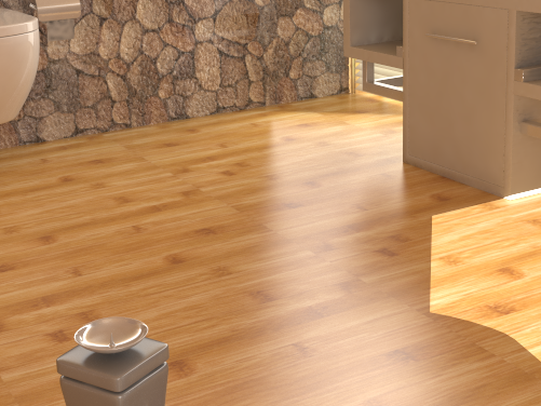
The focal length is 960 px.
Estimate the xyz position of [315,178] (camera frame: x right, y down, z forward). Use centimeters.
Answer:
(14, -8, 297)

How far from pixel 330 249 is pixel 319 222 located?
0.20 m

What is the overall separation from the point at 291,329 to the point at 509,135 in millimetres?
1025

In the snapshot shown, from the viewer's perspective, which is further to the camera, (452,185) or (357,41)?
(357,41)

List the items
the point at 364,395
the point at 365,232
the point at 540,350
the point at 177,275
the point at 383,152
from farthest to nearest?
the point at 383,152
the point at 365,232
the point at 177,275
the point at 540,350
the point at 364,395

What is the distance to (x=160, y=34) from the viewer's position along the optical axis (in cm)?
361

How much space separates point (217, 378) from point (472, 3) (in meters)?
1.42

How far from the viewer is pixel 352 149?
3282mm

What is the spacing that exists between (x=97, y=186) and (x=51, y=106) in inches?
25.2

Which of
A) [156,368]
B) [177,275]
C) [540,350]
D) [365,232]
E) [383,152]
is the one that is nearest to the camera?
[156,368]

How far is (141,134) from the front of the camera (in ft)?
11.7

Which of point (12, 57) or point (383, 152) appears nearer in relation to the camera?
point (12, 57)

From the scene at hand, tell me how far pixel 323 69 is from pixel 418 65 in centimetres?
111

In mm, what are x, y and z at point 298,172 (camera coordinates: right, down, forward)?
(89, -99, 3044)

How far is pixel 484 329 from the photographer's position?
196 cm

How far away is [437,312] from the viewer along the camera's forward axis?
80.3 inches

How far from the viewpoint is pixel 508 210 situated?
264 cm

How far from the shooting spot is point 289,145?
3362 mm

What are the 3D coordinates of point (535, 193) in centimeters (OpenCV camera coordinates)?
(75, -3, 276)

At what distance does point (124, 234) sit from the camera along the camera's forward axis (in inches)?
100

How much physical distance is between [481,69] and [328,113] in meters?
1.14

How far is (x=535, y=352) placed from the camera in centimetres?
186

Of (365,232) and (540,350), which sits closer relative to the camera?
(540,350)
